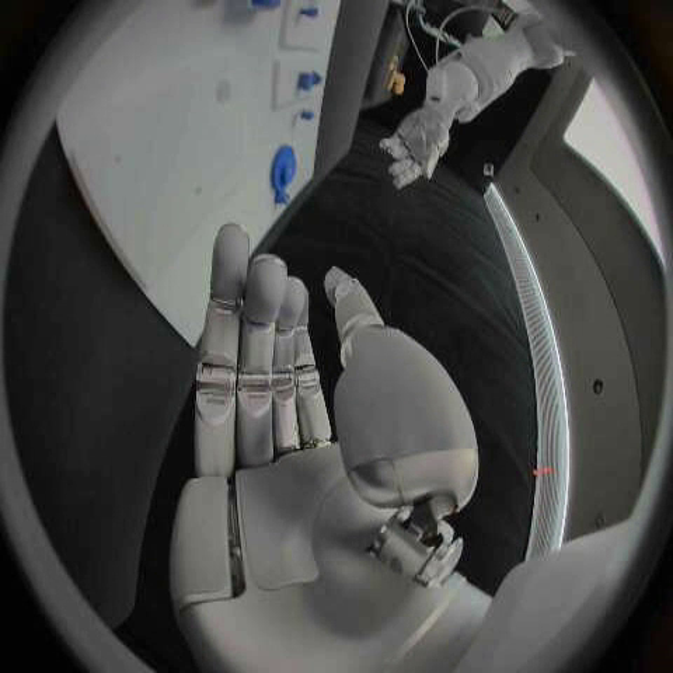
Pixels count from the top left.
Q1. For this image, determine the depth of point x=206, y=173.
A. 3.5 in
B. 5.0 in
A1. B

